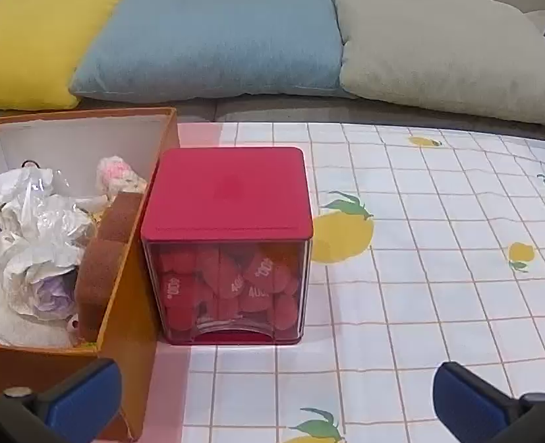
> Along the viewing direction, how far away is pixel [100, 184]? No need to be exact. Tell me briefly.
Measured from the camera, pixel [100, 184] is 0.48 m away.
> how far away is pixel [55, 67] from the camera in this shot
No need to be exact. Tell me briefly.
Looking through the camera, pixel [55, 67] is about 0.71 m away.
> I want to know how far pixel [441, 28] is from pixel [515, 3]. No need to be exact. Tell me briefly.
The Euclidean distance from pixel [441, 28] to pixel [515, 3] measures 0.74 m.
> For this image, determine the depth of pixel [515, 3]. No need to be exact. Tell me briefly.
From the viewpoint of this photo, pixel [515, 3] is 1.24 m away.
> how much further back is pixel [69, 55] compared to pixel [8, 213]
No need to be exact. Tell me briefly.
Pixel [69, 55] is farther from the camera than pixel [8, 213] by 0.30 m.
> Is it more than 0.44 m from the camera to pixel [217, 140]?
Yes
